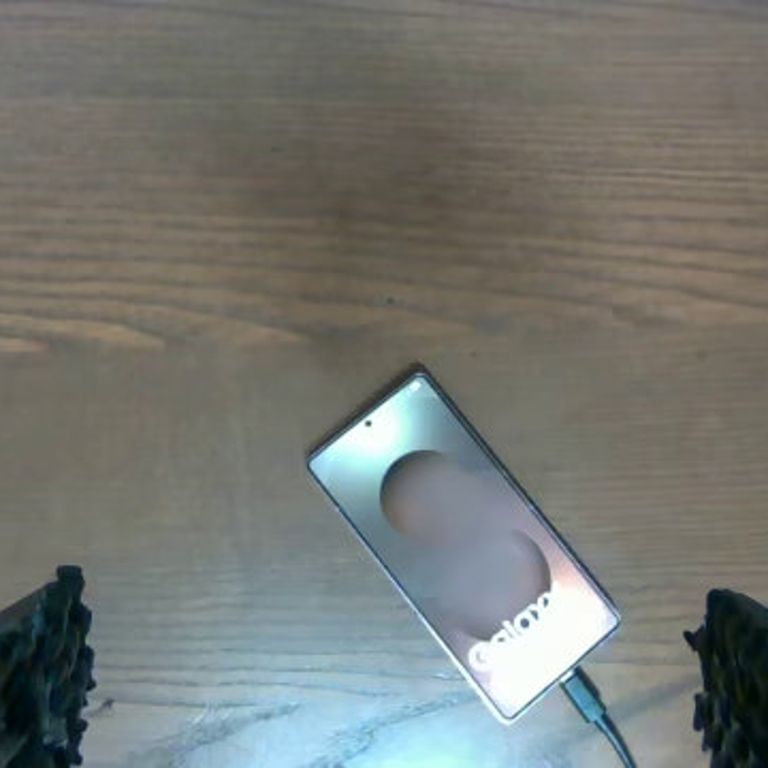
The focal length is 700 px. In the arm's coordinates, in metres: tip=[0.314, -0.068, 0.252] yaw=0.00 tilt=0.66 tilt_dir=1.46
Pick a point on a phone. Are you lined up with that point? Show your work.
Phone: pixel (508, 600)
Spot straight below the gripper: (362, 552)
Error right in the picture ≈ 0.072 m
Error up in the picture ≈ -0.023 m
Picture right, in the arm's axes = (cos(yaw), sin(yaw)) = (cos(0.00), sin(0.00)) = (1.000, 0.000)
Picture up, in the arm's axes = (-sin(yaw), cos(yaw)) = (0.000, 1.000)
Move = error right * picture right + error up * picture up = 0.072 * (1.000, 0.000) + (-0.023) * (0.000, 1.000) = (0.072, -0.023) m
Target = tip + move = (0.314, -0.068) + (0.072, -0.023) = (0.386, -0.091) m
Length of the move = sqrt(0.072^2 + (-0.023)^2) = 0.076 m
Lined up (within 0.02 m)? 0.076 >= 0.02, so no
